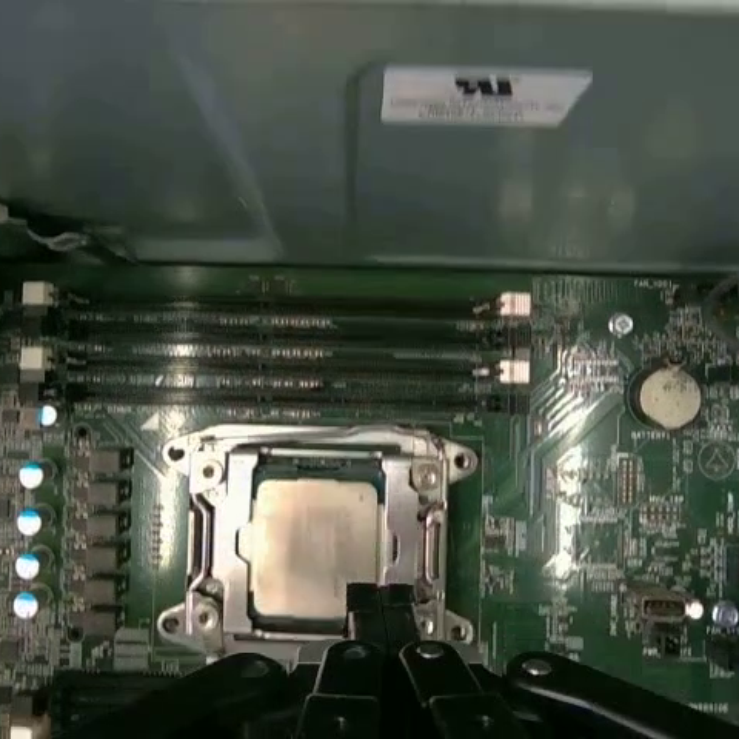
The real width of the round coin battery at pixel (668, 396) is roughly 2 centimeters.
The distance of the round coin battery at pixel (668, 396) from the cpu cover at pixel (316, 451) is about 11 centimeters.
